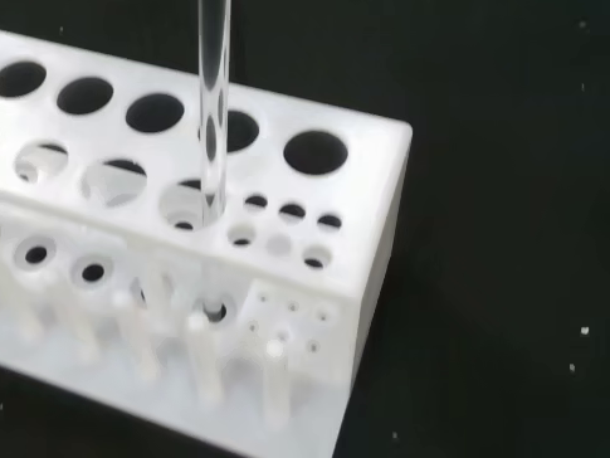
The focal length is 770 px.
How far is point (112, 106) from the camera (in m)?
0.278
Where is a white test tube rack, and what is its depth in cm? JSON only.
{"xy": [364, 233], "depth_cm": 23.7}
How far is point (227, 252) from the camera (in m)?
0.237
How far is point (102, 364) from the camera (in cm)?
30.6
